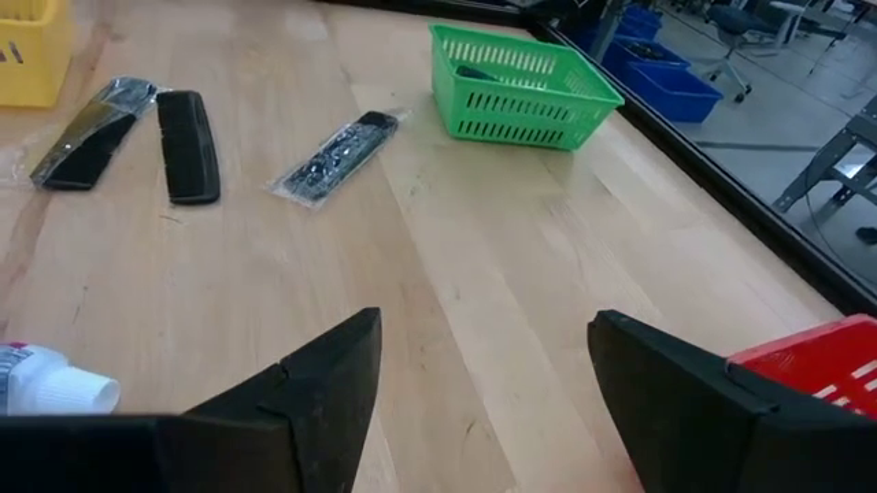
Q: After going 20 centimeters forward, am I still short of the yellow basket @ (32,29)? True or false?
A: False
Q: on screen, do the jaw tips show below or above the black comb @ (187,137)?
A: Below
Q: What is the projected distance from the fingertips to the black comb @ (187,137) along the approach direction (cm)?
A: 19.7 centimeters
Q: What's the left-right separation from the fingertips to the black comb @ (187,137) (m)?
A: 0.176 meters to the left
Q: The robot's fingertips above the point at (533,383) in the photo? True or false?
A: True
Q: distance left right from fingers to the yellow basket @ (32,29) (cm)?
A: 23.6 centimeters to the left
